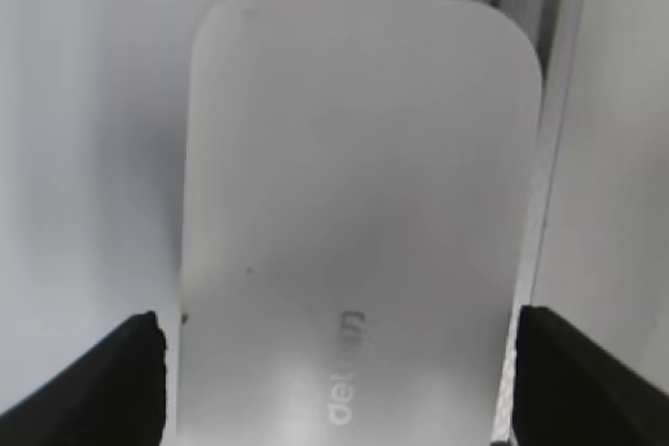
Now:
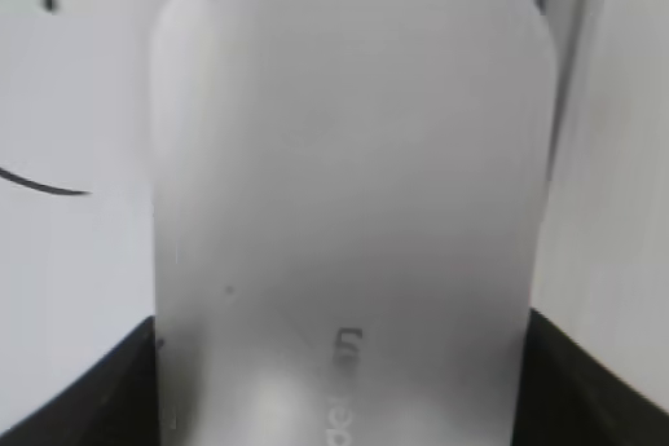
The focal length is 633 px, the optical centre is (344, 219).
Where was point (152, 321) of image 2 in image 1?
on the gripper
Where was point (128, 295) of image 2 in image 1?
out of view
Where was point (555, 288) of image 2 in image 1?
[598, 144]
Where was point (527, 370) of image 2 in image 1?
on the gripper
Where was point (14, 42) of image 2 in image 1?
out of view
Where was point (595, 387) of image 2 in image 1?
on the gripper
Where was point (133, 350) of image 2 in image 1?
on the gripper
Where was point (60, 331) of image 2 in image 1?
out of view
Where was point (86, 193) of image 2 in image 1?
out of view
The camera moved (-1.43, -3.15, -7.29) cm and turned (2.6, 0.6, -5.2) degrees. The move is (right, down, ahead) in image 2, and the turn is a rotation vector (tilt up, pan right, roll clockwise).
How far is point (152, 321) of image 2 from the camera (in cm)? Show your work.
Same point in image 1: it moves with the camera, so can't triangulate
Depth by eye ≈ 11.1 cm
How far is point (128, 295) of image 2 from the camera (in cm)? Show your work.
Same point in image 1: out of view, so can't triangulate
Depth by eye ≈ 22.9 cm
